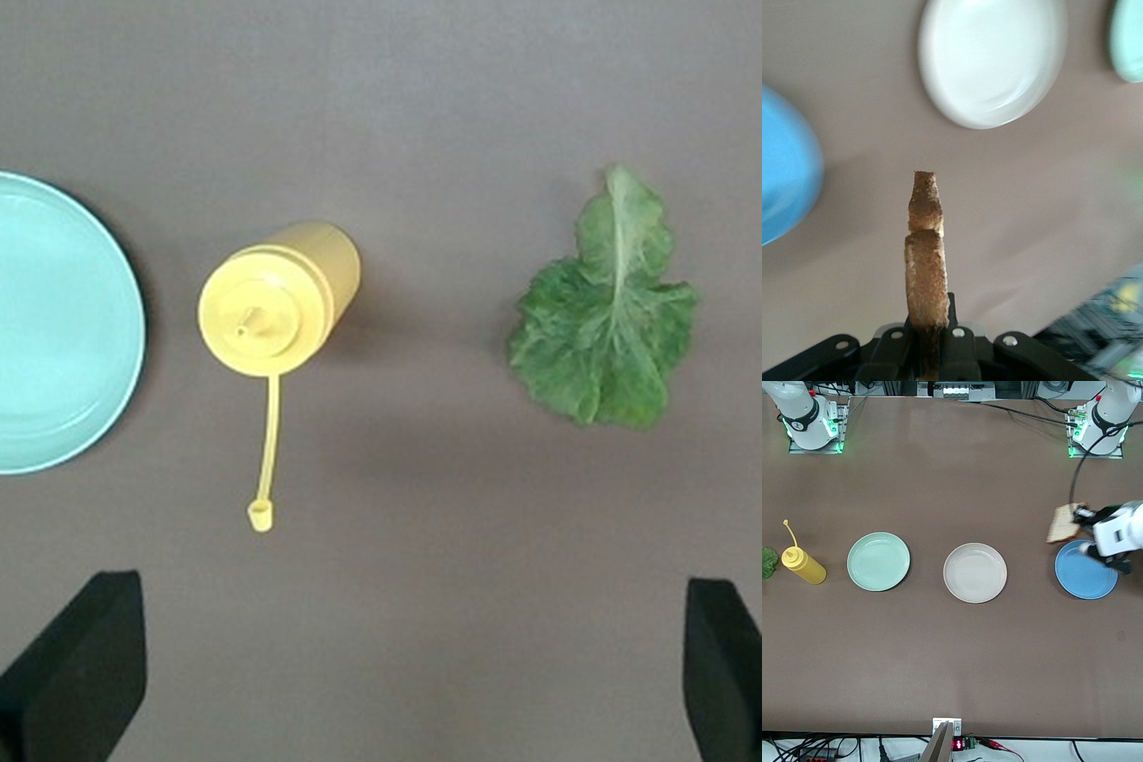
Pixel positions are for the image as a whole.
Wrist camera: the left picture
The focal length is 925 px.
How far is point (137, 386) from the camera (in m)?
0.62
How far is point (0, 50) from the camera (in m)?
0.59
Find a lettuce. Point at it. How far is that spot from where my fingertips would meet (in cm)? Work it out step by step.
Where the fingertips would meet: pixel (423, 602), depth ≈ 16.4 cm
Lettuce: pixel (603, 320), depth ≈ 59.2 cm
Ahead = object depth − fingertip depth = 59.2 − 16.4 = 42.8 cm
Right of the fingertips ≈ 8.7 cm
Down from the fingertips ≈ -2.5 cm
Distance = √(ahead² + right² + down²) = √(42.8² + 8.7² + (-2.5)²) = 43.7 cm
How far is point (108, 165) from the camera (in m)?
0.60
